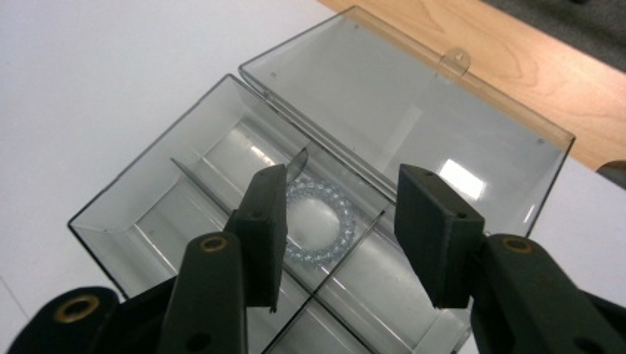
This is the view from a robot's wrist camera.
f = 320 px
How far does the lid near (412, 111) lie from the point of view of this shot?
Answer:
Roughly 222 millimeters from the viewpoint.
Depth check: which is nearer the camera, the box near (183, 192) or point (304, 329)?
Answer:
The closer one is point (304, 329).
Is point (501, 208) or point (80, 120) the nearer one?
Answer:
Point (501, 208), it seems.
distance from the lid near (412, 111) to the box near (183, 192)?
Answer:
Around 165 millimeters, point to point.
If you stretched a string from point (304, 329) straight to point (501, 208), how long would it be?
Answer:
It's about 139 millimeters.
